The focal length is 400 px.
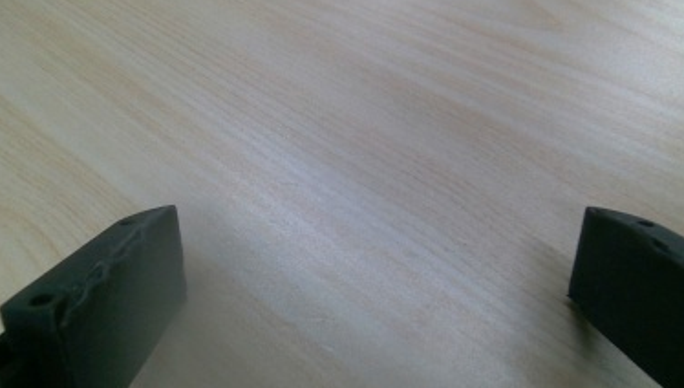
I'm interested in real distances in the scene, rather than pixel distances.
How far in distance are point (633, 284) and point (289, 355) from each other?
0.07 meters

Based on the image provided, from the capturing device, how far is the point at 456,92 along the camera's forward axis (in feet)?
0.42

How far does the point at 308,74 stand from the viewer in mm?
131

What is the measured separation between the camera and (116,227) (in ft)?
0.23

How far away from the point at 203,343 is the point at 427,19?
12.7cm

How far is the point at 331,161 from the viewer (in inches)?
4.59

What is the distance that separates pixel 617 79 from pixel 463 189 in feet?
0.23

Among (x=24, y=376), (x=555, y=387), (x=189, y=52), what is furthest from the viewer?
(x=189, y=52)

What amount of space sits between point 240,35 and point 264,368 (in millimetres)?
109

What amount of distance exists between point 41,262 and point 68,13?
0.10m

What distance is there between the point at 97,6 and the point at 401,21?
112mm

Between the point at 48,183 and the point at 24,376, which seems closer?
the point at 24,376

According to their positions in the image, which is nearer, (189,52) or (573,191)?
(573,191)

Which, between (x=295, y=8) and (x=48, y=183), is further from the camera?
(x=295, y=8)

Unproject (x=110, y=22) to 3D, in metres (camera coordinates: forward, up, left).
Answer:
(0.142, 0.061, 0.083)

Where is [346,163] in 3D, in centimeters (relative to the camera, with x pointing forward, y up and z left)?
(11.6, 0.9, -0.1)

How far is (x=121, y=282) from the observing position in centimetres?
6.3

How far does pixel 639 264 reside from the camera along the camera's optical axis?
0.229 ft

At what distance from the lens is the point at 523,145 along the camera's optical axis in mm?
120

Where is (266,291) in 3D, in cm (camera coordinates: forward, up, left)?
(9.9, -2.5, 1.9)

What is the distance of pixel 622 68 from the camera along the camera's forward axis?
134 millimetres

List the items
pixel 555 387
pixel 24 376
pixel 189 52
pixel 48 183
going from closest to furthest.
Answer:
pixel 24 376, pixel 555 387, pixel 48 183, pixel 189 52

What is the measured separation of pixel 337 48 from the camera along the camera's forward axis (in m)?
0.14
